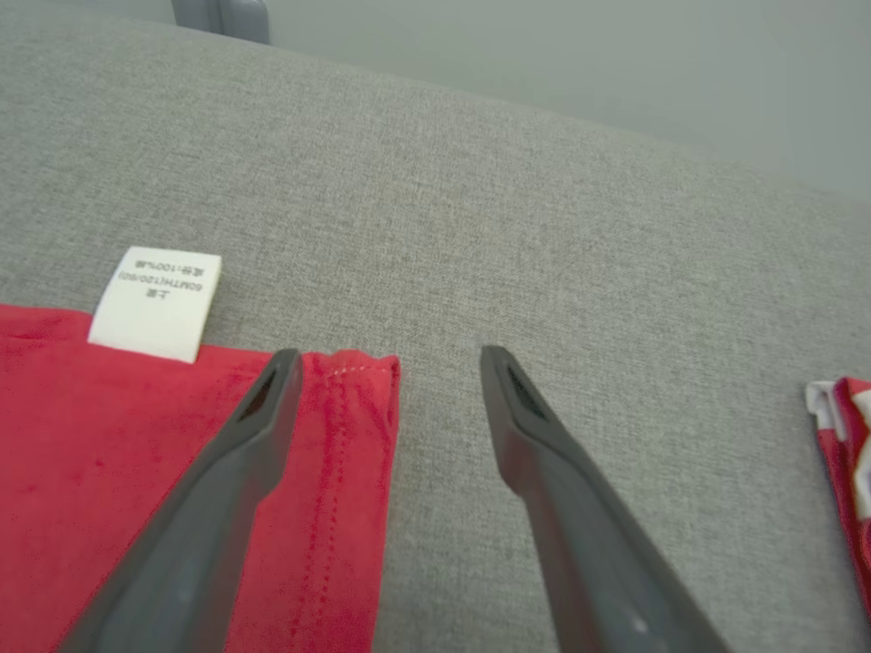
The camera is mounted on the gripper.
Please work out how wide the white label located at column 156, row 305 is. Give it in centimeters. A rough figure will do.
About 3 cm, judging by the image.
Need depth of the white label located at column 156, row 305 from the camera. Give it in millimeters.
Somewhere near 122 mm.
